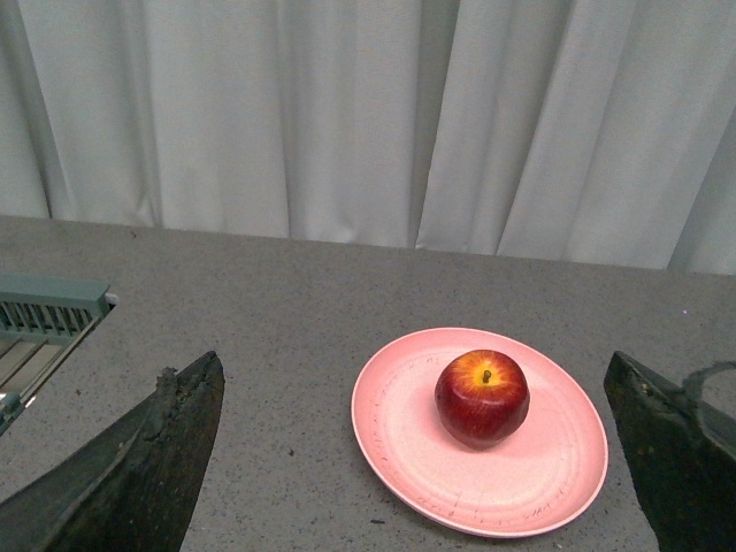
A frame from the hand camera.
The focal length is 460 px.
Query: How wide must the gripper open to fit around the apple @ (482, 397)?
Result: Approximately 8.1 cm.
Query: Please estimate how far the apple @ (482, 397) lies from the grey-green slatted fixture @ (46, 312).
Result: Approximately 56.4 cm.
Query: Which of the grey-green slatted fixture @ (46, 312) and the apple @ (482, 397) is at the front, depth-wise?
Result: The apple.
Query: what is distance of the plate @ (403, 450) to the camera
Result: Approximately 40.5 cm.
